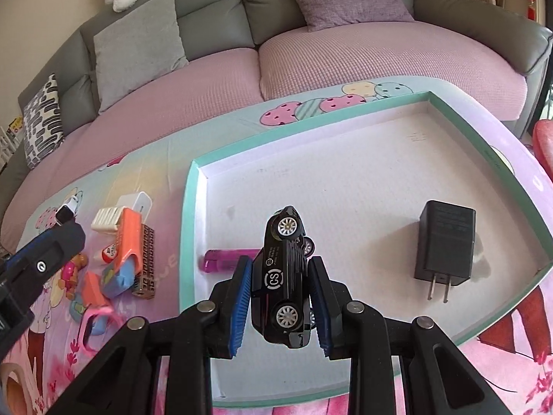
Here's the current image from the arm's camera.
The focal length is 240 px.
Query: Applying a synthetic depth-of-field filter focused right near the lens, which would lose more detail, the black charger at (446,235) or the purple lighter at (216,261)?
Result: the purple lighter
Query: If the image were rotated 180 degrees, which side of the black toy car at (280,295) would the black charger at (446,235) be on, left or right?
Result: left
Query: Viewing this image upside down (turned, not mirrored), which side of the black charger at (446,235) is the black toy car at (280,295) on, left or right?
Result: right
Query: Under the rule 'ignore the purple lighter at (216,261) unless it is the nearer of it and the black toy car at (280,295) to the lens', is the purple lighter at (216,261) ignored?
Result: yes
